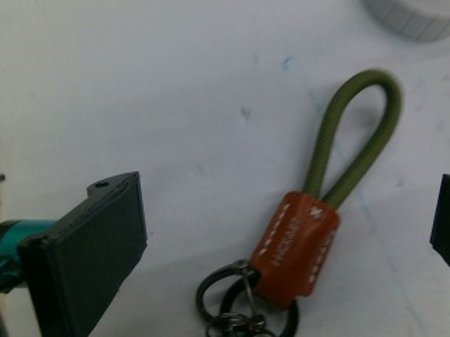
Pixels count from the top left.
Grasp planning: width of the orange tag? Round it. 2 cm
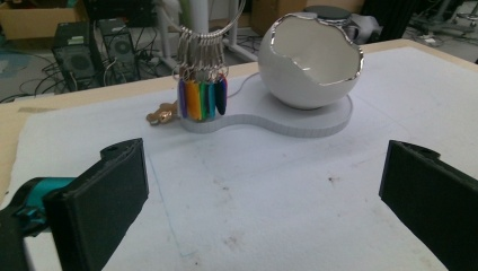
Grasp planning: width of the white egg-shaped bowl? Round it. 12 cm
